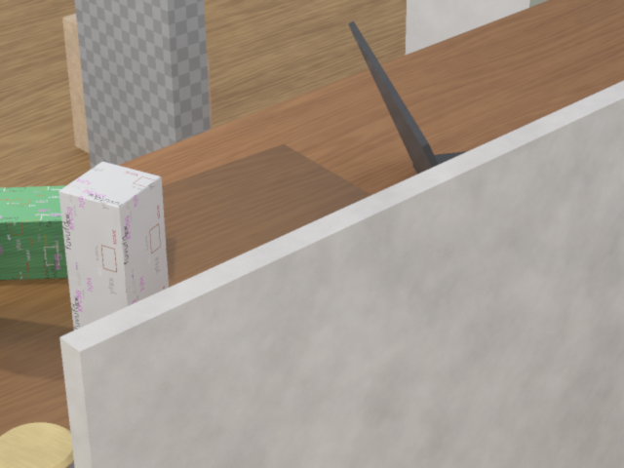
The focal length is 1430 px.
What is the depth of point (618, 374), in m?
1.262
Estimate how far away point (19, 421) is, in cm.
140.1
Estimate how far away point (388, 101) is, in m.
1.706
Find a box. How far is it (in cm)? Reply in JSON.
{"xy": [113, 240], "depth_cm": 135.2}
